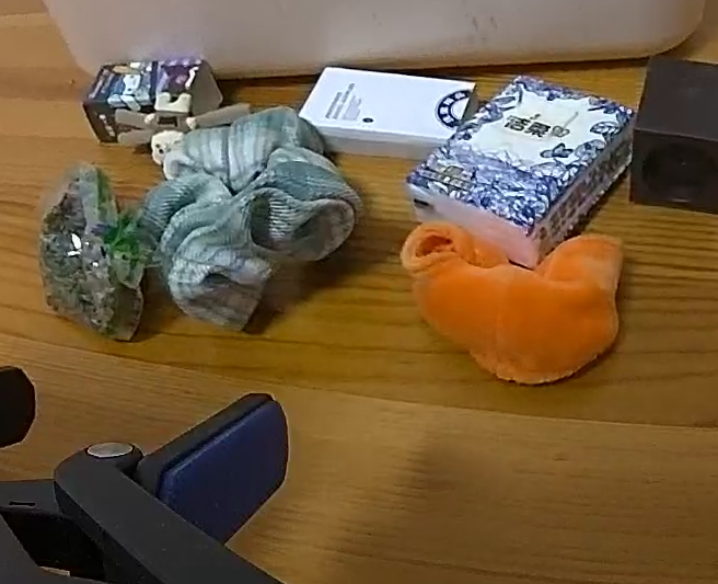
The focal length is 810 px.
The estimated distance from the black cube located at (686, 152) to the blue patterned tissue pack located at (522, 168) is 0.05 m.
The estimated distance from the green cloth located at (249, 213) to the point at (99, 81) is 0.13 m.
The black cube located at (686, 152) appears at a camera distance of 0.22 m.
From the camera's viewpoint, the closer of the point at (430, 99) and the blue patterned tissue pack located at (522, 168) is the blue patterned tissue pack located at (522, 168).
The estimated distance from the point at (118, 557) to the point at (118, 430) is 0.16 m.
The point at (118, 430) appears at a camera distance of 0.23 m.
